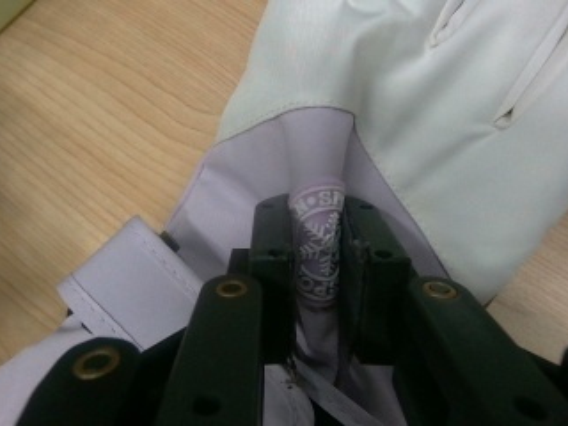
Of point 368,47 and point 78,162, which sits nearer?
point 368,47

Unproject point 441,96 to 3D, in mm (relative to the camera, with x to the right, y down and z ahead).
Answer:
(48, -35, 118)

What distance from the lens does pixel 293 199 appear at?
0.096 m

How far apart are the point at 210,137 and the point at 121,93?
57mm

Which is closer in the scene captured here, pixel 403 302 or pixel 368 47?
pixel 403 302

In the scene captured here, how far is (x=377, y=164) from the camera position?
0.120 meters

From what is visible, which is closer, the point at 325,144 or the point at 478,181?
the point at 325,144

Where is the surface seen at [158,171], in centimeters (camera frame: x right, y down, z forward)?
(-5.9, -2.0, 18.0)

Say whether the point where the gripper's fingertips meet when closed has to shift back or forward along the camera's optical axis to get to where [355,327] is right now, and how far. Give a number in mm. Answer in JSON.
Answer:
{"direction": "back", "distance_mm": 32}

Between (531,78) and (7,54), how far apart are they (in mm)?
257

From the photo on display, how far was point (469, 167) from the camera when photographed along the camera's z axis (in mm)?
118

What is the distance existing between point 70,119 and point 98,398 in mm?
185

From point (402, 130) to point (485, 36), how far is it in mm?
34

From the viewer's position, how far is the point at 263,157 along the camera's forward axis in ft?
0.363

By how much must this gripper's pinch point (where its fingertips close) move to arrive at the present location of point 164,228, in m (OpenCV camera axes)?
(-0.057, -0.002, 0.049)

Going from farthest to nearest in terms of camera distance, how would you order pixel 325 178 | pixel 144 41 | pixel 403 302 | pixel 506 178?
pixel 144 41 > pixel 506 178 > pixel 325 178 > pixel 403 302

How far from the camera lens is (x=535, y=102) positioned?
11.1 cm

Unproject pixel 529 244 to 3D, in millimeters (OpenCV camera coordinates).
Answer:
(81, 10, 129)

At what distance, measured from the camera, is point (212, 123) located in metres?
0.185

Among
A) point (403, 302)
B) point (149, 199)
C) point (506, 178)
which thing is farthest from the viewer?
point (149, 199)

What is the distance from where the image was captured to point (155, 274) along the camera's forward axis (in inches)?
3.23

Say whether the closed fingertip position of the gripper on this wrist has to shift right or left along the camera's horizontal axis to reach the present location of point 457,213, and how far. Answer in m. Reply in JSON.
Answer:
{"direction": "right", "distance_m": 0.047}

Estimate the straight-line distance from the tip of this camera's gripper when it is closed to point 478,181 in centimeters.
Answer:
5.6

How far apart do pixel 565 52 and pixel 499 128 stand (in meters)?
0.027

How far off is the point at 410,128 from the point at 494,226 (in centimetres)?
4.0

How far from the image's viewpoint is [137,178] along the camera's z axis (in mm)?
181

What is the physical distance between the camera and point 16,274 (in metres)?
0.172
